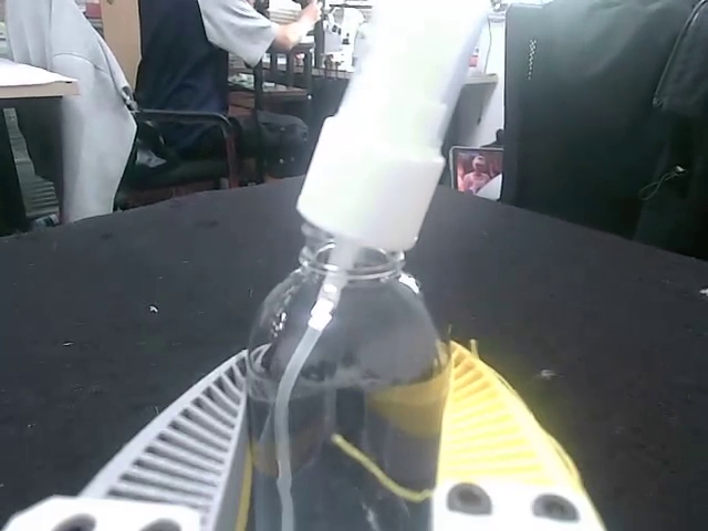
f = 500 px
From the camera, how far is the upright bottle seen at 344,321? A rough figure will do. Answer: approximately 9 centimeters
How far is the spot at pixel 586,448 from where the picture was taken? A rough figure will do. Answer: approximately 21 centimeters
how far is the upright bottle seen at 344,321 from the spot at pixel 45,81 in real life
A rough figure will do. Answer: approximately 157 centimeters
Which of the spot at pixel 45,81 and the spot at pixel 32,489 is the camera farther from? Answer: the spot at pixel 45,81
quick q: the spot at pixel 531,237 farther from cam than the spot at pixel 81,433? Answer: yes
